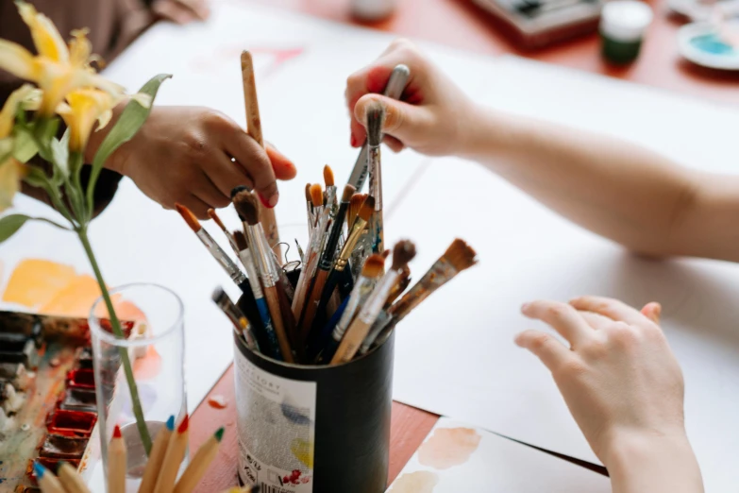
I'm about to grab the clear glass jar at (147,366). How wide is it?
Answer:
roughly 2 in
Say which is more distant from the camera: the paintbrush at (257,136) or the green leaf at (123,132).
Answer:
Looks like the paintbrush.
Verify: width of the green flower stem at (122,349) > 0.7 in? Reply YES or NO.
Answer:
NO
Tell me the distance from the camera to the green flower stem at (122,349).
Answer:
Around 30 in.
